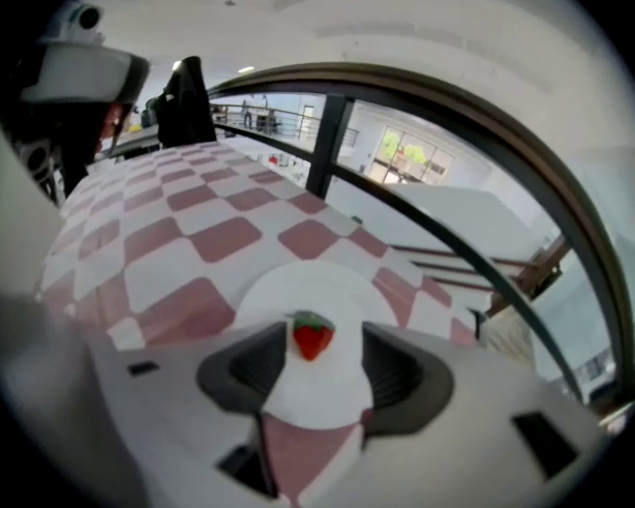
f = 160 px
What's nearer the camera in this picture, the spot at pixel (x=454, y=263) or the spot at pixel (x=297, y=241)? The spot at pixel (x=297, y=241)
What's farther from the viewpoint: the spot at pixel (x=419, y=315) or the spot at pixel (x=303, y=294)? The spot at pixel (x=419, y=315)
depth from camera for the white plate Around 5.8 inches
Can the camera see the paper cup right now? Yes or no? No
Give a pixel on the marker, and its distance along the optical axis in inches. Not in the image
